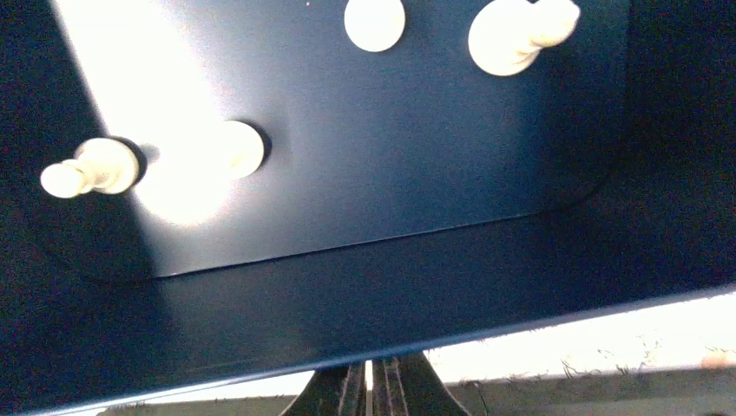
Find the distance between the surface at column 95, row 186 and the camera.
Maybe 112mm.
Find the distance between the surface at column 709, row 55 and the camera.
Maybe 102mm.
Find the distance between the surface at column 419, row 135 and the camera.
Maybe 121mm.
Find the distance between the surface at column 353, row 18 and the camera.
Maybe 99mm.
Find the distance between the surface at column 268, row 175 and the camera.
Maybe 121mm.
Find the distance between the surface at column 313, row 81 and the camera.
Maybe 114mm.
